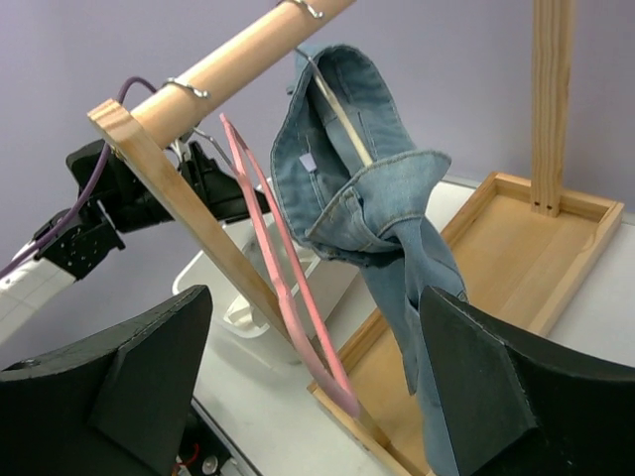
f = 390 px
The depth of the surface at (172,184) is 24.3 centimetres.
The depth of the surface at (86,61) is 69.4 centimetres.
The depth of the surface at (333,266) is 72.6 centimetres.
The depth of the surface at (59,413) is 6.2 centimetres.
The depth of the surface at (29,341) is 75.6 centimetres.
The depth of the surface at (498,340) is 8.9 centimetres.
